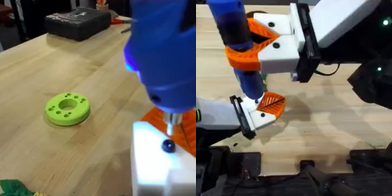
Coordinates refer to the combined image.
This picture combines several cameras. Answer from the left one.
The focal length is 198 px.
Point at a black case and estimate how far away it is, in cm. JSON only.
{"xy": [78, 23], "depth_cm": 69.9}
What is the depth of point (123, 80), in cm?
52.9
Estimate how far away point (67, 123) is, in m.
0.378
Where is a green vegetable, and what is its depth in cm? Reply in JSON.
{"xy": [14, 187], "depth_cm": 26.0}
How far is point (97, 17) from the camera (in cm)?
78.0
